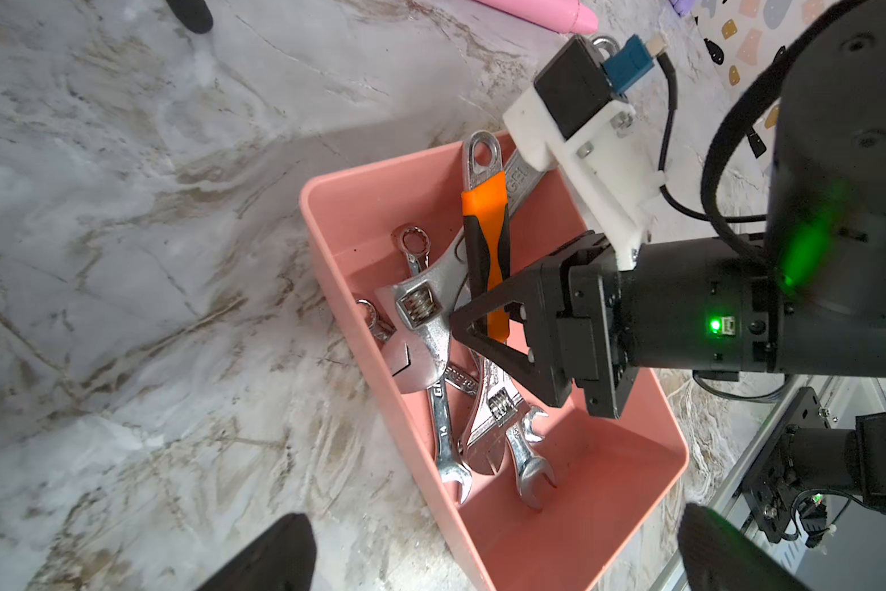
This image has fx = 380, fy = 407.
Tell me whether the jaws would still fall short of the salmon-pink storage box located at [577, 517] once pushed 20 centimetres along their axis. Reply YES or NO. NO
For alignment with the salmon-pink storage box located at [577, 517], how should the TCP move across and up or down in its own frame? right: 5.1 centimetres, down: 13.7 centimetres
